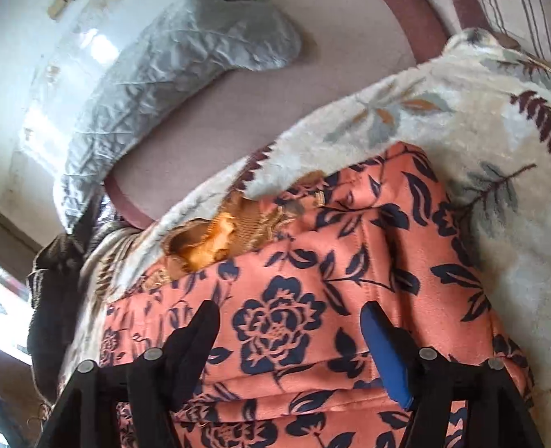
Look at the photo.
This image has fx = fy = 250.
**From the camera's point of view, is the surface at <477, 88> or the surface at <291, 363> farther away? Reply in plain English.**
It's the surface at <477, 88>.

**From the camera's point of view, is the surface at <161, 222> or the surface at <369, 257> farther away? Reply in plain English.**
It's the surface at <161, 222>.

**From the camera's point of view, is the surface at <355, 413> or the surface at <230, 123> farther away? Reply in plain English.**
It's the surface at <230, 123>.

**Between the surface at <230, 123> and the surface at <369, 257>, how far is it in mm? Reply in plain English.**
I get 331 mm.

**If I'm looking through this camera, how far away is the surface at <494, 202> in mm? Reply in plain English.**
Somewhere near 129 mm.

